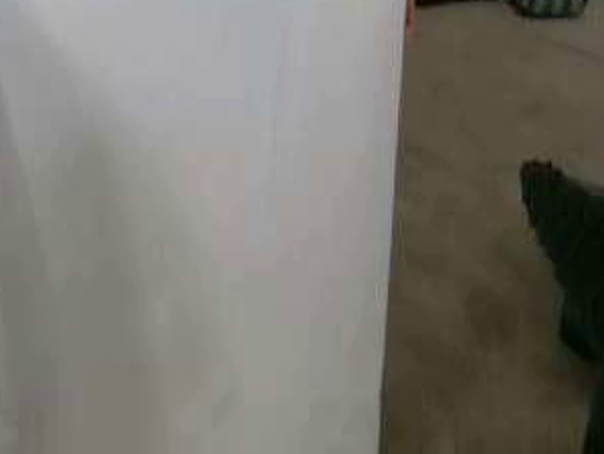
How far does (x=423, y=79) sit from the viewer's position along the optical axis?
6.535 feet

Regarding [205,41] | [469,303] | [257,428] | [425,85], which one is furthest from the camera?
[425,85]

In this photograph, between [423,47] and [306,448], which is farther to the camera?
[423,47]

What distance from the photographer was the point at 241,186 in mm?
585

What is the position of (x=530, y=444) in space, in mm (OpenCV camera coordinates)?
(272, 199, 884)

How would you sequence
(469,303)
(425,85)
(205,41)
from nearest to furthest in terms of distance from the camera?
(205,41) → (469,303) → (425,85)

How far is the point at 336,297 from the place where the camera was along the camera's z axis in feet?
2.160

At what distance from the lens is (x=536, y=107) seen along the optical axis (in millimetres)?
1852

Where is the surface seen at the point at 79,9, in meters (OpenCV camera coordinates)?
(-0.173, -0.127, 0.485)

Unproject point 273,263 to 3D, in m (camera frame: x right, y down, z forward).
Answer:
(-0.029, 0.026, 0.620)

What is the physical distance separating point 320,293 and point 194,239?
0.136m

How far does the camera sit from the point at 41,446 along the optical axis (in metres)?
0.586

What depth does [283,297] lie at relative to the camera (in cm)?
63.6

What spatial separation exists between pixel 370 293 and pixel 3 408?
363 mm

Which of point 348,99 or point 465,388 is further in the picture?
point 465,388

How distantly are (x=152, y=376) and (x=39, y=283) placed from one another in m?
0.128

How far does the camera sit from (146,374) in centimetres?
60.4

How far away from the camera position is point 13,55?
18.71 inches

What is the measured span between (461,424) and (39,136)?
2.038 ft

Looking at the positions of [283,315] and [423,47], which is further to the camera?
[423,47]

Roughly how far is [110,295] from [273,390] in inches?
7.28

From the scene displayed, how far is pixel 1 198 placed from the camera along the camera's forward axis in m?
0.505

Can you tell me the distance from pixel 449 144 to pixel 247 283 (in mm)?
1103
